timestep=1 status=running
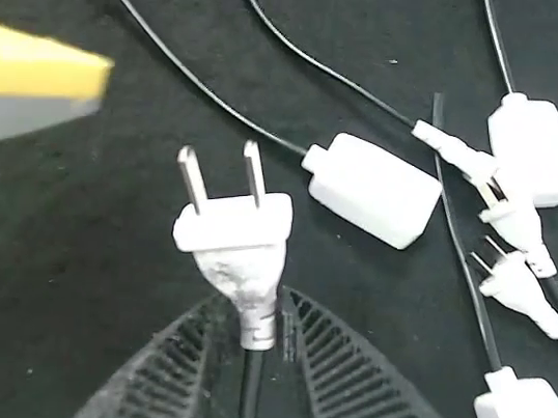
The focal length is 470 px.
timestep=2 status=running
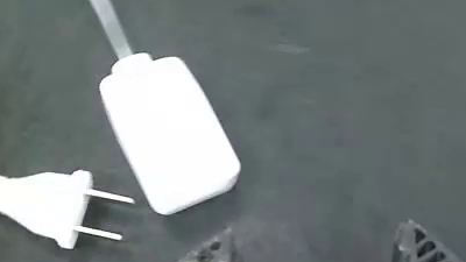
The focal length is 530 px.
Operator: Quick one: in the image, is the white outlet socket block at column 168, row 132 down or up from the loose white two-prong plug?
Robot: up
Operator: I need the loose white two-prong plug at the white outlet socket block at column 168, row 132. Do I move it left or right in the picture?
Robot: right
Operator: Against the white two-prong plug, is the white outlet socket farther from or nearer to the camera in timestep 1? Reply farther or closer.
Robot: farther
